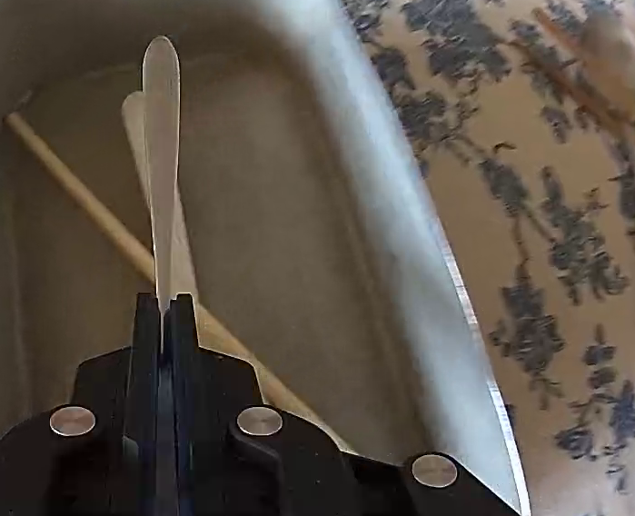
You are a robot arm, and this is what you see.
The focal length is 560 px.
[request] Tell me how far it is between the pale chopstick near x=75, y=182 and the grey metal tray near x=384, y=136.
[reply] Straight line: 10.2 cm.
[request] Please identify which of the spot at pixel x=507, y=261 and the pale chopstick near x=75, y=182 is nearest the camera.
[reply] It looks like the pale chopstick near x=75, y=182 is nearer.
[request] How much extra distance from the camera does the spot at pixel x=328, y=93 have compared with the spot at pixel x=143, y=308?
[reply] About 7.9 cm.
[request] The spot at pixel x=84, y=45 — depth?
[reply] Depth: 17.9 cm.
